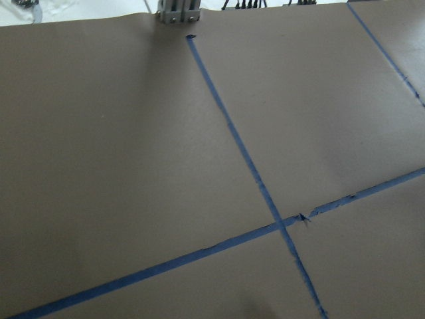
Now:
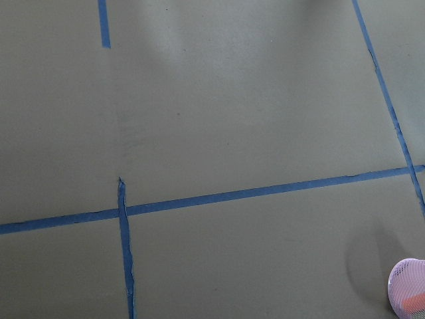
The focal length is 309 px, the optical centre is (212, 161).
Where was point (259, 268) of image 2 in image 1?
out of view
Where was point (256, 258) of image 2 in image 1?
out of view
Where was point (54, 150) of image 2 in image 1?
out of view
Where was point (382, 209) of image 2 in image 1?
[249, 280]
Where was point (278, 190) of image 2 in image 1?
[116, 288]
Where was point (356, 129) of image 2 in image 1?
[210, 192]
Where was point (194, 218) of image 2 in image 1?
out of view
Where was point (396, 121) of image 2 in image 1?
[256, 173]
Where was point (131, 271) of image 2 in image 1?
out of view
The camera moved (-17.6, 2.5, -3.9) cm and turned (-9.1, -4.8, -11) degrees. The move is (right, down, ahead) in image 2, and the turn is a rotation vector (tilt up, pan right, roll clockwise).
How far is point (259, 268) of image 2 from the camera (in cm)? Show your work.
Match in image 1: out of view, so can't triangulate
Estimated depth ≈ 36.0 cm
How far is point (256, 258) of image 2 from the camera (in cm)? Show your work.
Match in image 1: out of view, so can't triangulate
Estimated depth ≈ 36.2 cm
